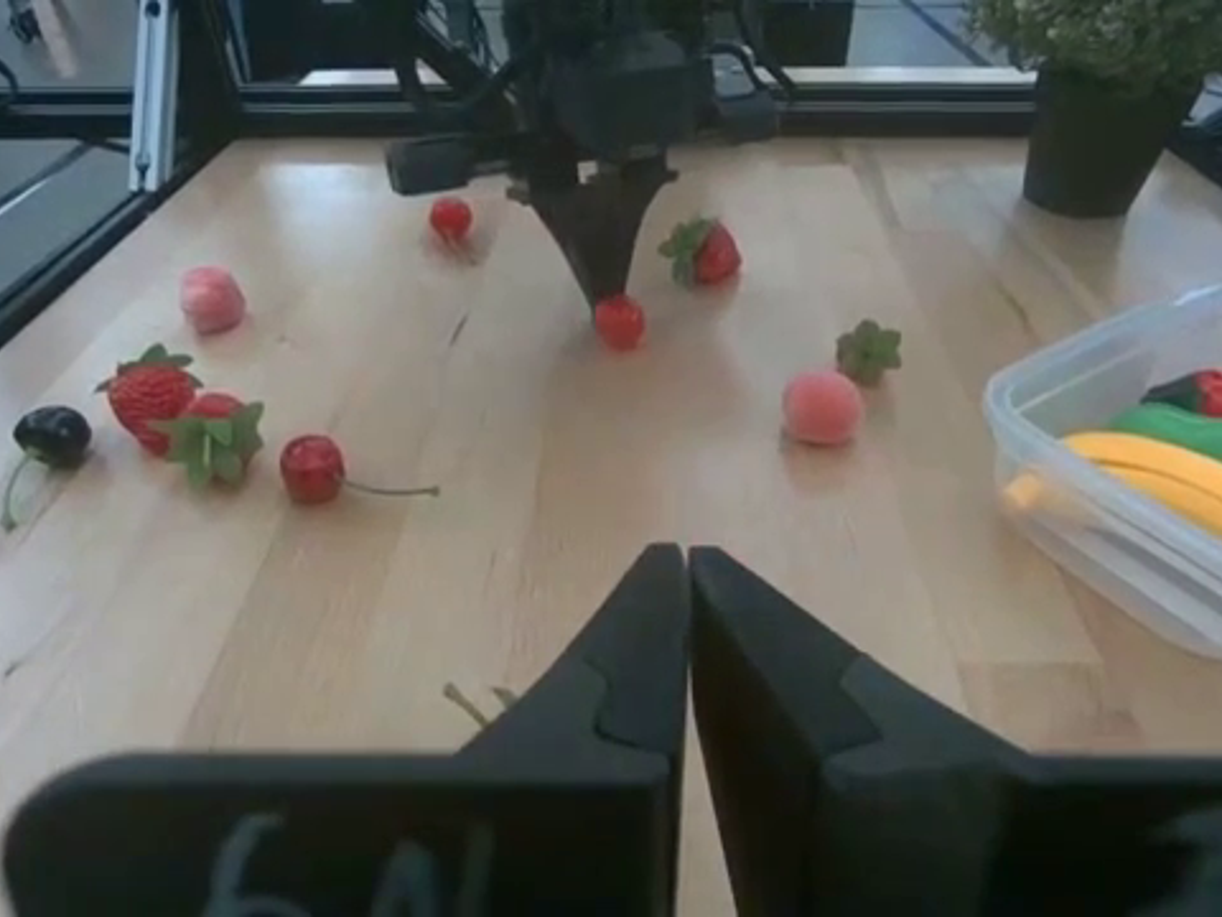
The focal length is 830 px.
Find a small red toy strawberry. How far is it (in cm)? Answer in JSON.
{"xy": [148, 390], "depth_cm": 33.8}
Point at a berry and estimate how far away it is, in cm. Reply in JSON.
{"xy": [619, 317], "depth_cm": 39.7}
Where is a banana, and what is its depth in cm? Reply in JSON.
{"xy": [1213, 495], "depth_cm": 26.7}
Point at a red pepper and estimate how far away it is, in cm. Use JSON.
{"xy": [1207, 393], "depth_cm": 31.7}
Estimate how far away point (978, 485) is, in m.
0.322
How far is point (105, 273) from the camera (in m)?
0.480
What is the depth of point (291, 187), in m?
0.579
